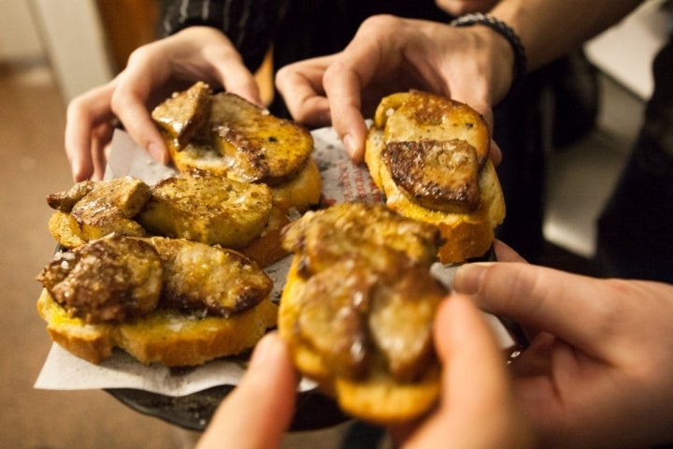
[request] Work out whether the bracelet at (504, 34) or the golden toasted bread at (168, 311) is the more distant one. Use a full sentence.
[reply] Given the bracelet at (504, 34) and the golden toasted bread at (168, 311), the farther one from the lens is the bracelet.
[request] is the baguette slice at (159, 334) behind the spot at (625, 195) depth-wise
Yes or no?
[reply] No
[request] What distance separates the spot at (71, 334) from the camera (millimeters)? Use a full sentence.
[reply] Measured from the camera, the spot at (71, 334) is 374 millimeters away.
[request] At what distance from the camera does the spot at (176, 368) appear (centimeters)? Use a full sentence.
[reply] The spot at (176, 368) lies at roughly 38.3 centimeters from the camera.
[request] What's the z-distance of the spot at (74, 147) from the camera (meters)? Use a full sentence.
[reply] Relative to the camera, the spot at (74, 147) sits at a depth of 0.495 meters.
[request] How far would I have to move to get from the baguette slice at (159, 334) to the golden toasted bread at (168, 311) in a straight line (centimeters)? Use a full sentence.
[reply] As the crow flies, the baguette slice at (159, 334) to the golden toasted bread at (168, 311) is 1.6 centimeters.
